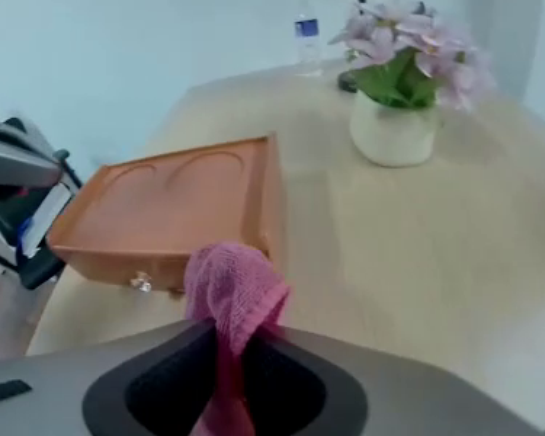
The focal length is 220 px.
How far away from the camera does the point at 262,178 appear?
177 millimetres

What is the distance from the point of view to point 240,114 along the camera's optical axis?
0.469m

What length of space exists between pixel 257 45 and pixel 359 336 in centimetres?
88.7

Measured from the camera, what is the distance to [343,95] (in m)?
0.463

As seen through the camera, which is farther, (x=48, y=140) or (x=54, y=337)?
(x=48, y=140)

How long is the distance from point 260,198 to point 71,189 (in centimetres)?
126.5

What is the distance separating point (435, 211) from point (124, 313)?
34.8 centimetres

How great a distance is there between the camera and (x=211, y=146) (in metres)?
0.227

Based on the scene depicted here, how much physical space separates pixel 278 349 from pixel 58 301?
29.8cm

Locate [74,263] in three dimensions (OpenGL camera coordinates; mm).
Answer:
(-214, -53, -179)

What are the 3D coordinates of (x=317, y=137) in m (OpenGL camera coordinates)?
(0.077, 0.132, -0.351)

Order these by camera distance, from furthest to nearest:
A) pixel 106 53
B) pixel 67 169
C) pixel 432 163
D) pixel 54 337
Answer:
pixel 67 169 > pixel 106 53 > pixel 432 163 > pixel 54 337

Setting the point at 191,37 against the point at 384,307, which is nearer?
the point at 384,307

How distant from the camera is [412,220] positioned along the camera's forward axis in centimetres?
22.1

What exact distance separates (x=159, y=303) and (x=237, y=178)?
14.4 centimetres

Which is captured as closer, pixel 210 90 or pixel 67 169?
pixel 210 90

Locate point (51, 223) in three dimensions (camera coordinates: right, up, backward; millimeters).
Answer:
(-996, -30, -695)

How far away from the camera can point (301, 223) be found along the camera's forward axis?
9.41 inches

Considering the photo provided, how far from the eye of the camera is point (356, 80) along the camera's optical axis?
26.5cm

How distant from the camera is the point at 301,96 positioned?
1.600 ft

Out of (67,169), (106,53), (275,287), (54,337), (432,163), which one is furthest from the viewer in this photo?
(67,169)

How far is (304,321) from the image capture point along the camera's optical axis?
0.559 ft

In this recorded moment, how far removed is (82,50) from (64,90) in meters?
0.245
